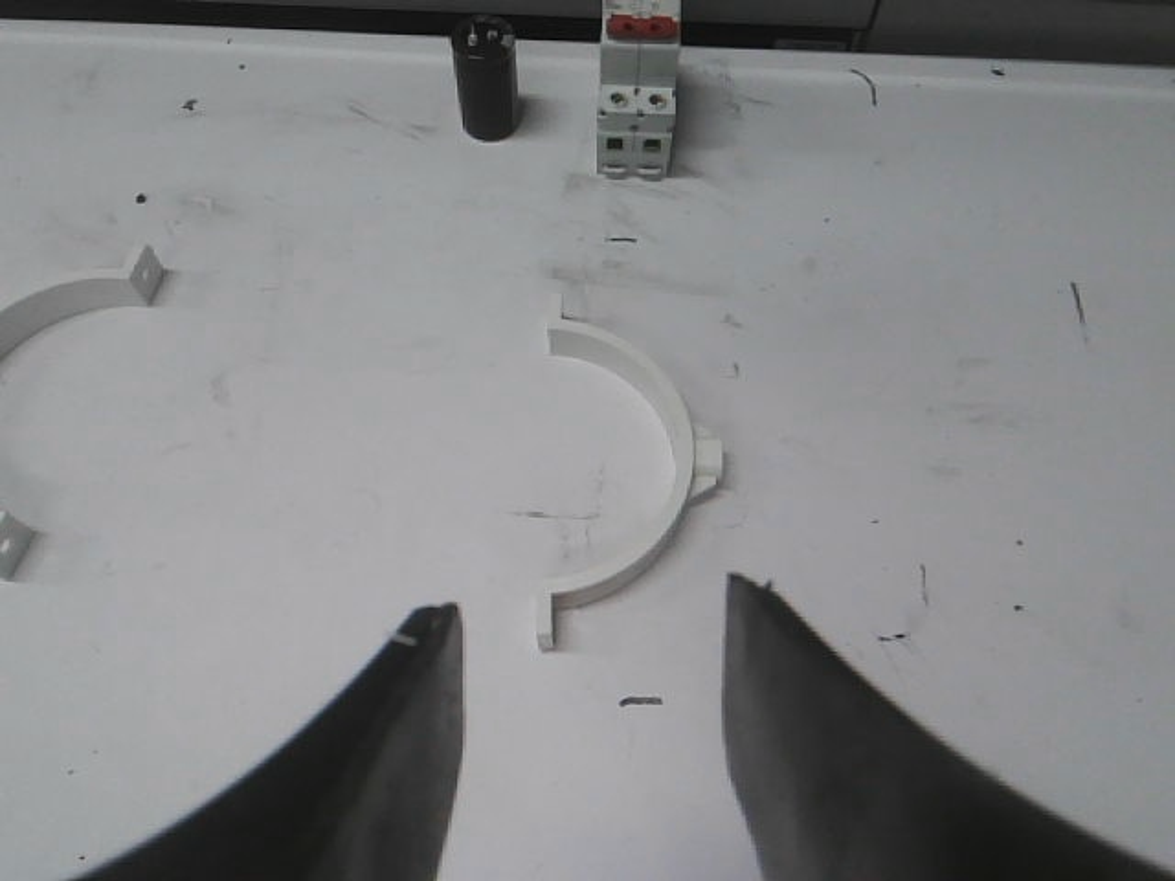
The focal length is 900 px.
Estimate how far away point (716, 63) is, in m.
0.493
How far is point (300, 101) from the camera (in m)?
0.478
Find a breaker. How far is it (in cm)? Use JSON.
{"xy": [647, 74], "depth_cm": 41.4}
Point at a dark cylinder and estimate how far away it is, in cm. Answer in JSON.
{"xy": [483, 37], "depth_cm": 42.6}
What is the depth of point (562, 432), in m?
0.386
